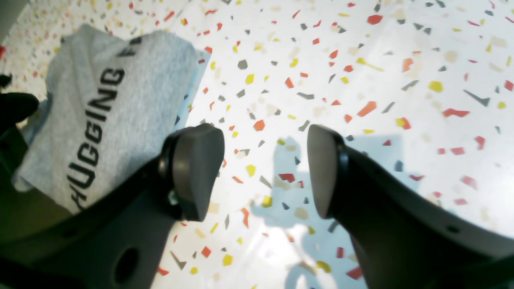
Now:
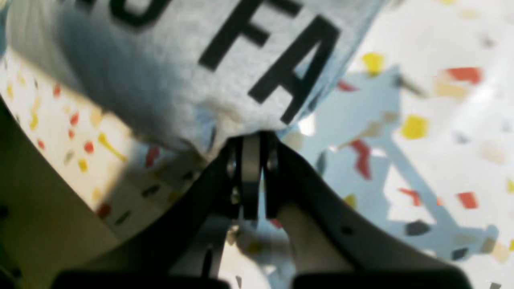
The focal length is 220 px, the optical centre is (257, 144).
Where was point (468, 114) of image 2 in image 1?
[270, 180]
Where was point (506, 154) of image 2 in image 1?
[285, 198]
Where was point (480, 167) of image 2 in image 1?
[275, 204]
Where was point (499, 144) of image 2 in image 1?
[282, 193]
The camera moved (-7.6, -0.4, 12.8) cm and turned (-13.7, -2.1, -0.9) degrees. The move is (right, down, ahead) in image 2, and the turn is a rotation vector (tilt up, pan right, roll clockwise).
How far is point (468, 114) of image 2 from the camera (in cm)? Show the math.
Same point in image 1: (270, 180)
Lens distortion: small
With the camera's turn undone = (270, 180) rotated by (13.7, 2.1, 0.9) degrees = (278, 127)
Disparity in x = 278 - 468 = -190 px
Pixels from centre = 278 - 257 = 21 px
Depth = (focal length * move right - pixels from centre * move ahead) / disparity = (220 * (-7.6) - 21 * 12.8) / (-190) = (-1672 - 268.8) / (-190) = -1940.8 / (-190) = 10.2 cm
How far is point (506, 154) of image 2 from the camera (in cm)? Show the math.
Same point in image 1: (285, 198)
Lens distortion: too large to triangulate
Estimated depth: about 9.7 cm
